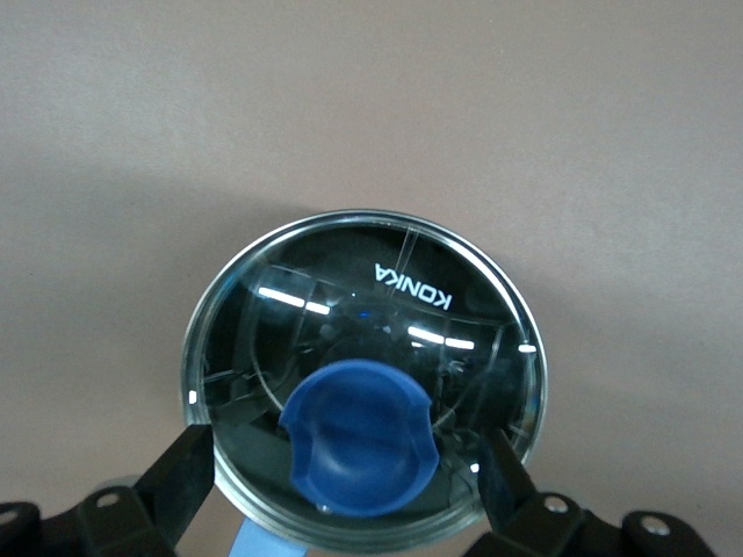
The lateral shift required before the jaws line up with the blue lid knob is 0.5 cm right.
